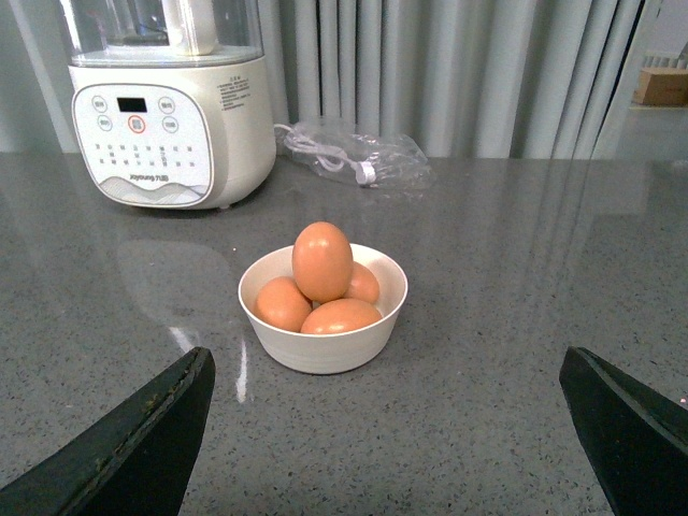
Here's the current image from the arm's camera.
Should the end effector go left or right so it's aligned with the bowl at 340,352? left
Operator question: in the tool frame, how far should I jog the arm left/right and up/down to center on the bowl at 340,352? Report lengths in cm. left: 1.1 and down: 11.3
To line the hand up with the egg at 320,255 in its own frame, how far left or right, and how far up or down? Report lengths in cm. left: 2.4 and down: 6.7
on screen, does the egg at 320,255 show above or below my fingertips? above
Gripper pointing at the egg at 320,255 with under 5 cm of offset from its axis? nope
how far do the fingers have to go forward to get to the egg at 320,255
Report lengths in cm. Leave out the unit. 17.1
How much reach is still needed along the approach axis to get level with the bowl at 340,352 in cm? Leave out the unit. 12.9
